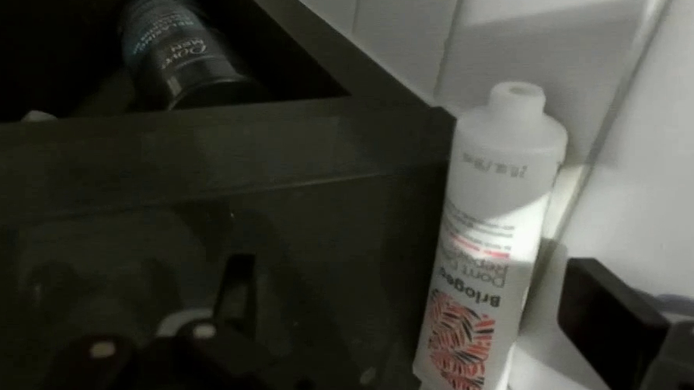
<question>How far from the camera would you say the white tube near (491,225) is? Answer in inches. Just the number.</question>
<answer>6.3</answer>
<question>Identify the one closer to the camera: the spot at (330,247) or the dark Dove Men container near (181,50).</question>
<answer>spot at (330,247)</answer>
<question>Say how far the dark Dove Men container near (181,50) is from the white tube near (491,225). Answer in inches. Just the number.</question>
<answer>8.1</answer>
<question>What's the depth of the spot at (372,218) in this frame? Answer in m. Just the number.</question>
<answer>0.180</answer>
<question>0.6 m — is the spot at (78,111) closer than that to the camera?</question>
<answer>Yes.</answer>
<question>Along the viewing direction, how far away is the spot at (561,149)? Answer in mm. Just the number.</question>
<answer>155</answer>
